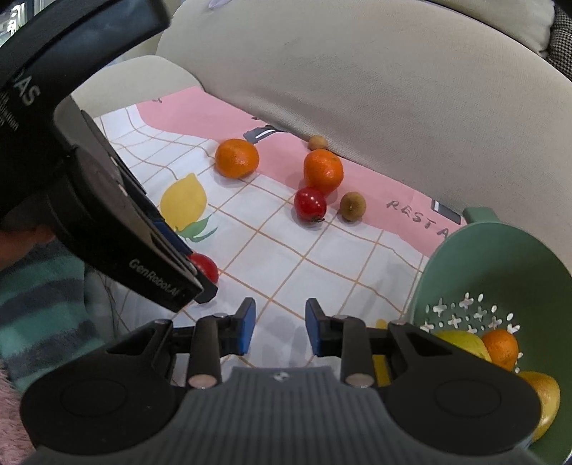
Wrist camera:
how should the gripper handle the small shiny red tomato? Close slowly with light force so it doesn't get squashed or roll away.
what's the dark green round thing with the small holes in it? a colander
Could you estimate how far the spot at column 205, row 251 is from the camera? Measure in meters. 0.210
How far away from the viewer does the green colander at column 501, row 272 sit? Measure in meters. 0.139
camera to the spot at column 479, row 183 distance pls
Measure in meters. 0.243
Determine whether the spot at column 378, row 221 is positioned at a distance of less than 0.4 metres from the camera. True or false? True
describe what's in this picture A black gripper and a black two-pronged part are over a tiled-pattern cloth with small red, orange and brownish fruits or vegetables on it, next to a green colander holding a few more.
